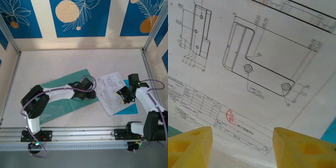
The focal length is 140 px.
Input: Tell me the distance from the viewpoint to the files near <244, 42>. Give it in mm.
Output: 121 millimeters.
Input: Say whether the point at <211, 99> is located less than 80 millimeters from the camera that shot this. Answer yes or no.
Output: No.
Input: For this image, determine the depth of the point at <197, 162>. Give it in mm.
Output: 65 millimeters.
Input: distance the point at <327, 107> and the files near <244, 42>
Give it in mm.
Output: 95 millimeters.
Input: Camera distance of the point at <327, 107> (mm)?
Output: 130 millimeters.
Input: The point at <269, 139>: more than 200 millimeters from the lens or not? Answer yes or no.
Output: No.
